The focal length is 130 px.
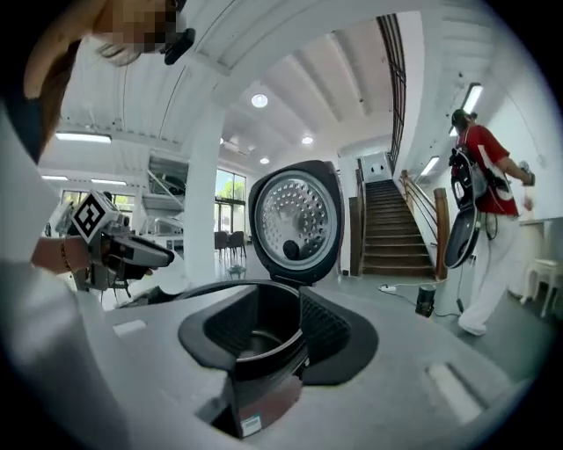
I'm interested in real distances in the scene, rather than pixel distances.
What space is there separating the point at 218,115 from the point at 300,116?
4.586 m

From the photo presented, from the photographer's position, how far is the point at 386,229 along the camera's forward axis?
2376mm

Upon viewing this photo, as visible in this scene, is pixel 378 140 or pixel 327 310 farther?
pixel 378 140

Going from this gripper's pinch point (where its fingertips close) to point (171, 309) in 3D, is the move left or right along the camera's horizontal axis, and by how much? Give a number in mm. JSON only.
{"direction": "left", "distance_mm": 51}

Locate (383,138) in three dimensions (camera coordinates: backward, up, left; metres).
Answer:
(-4.037, 3.407, -4.332)

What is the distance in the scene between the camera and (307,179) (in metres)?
0.263

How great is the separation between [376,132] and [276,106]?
4.154 metres

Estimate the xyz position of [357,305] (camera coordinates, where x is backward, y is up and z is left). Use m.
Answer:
(-0.066, -0.051, -0.048)

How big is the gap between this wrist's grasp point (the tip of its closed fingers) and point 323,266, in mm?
176

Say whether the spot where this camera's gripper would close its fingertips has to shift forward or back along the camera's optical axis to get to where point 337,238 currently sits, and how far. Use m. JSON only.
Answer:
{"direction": "forward", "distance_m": 0.125}

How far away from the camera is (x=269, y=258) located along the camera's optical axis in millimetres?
353

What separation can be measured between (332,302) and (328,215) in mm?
194

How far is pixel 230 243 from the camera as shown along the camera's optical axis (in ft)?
10.419

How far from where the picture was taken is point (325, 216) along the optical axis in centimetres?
25.0

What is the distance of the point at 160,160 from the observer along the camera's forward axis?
1.044m

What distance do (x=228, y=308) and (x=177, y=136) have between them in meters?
3.193

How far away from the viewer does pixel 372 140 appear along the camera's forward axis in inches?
171.82

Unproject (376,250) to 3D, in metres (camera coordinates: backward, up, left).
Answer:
(-2.095, -0.544, -1.807)

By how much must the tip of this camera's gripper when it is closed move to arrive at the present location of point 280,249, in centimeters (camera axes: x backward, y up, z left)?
(-23.2, -1.9, -1.2)

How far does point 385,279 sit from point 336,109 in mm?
5855

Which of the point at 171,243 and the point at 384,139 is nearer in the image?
the point at 171,243

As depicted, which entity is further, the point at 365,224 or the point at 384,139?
the point at 384,139

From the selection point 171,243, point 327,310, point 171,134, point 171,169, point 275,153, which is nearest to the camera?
point 327,310

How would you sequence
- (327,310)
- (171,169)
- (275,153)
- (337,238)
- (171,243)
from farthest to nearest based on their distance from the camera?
(275,153) > (171,243) > (171,169) > (337,238) > (327,310)

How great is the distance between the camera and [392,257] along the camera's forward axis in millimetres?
1796

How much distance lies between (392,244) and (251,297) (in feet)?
9.538

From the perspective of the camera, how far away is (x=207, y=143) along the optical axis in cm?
119.1
